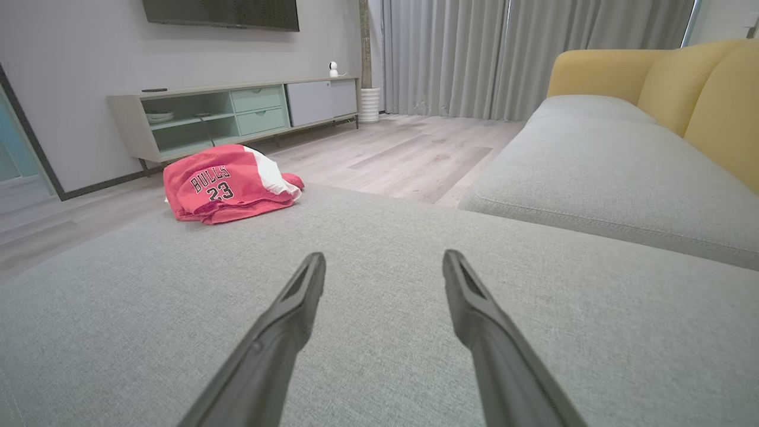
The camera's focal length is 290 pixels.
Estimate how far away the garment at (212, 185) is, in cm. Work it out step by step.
Physical size ≈ 18.7 cm
Edges: (166, 196), (279, 171)
Apparent size = √((279 − 166)² + (196 − 171)²) = 116 px
Depth = focal length × physical size / apparent size = 290 × 18.7 / 116 = 46.8 cm
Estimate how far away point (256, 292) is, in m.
0.279
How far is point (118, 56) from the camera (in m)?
1.659
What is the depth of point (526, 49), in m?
3.009
